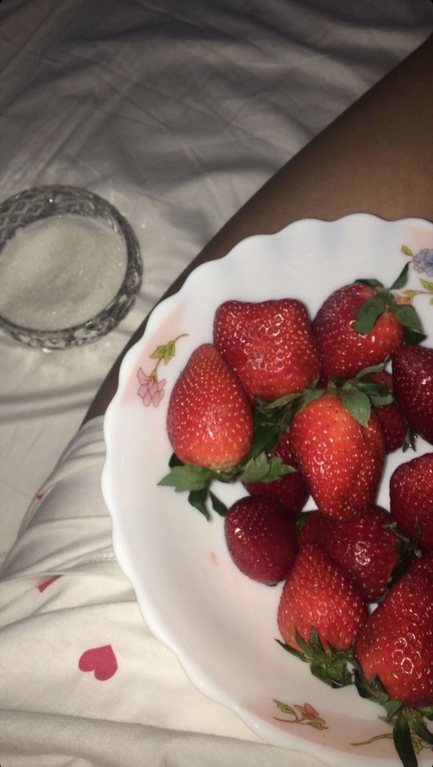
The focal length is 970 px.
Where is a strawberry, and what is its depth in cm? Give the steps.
Pixel: (338, 456)
Endpoints: (320, 396), (356, 515)
Apparent span = sqrt((356 - 320)**2 + (515 - 396)**2) = 124 px
Actual span ~ 4.5 cm
Depth = focal length * actual span / apparent span = 970 * 4.5 / 124 = 35.2 cm
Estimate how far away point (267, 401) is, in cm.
36.3
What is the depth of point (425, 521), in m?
0.350
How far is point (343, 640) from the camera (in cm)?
33.7
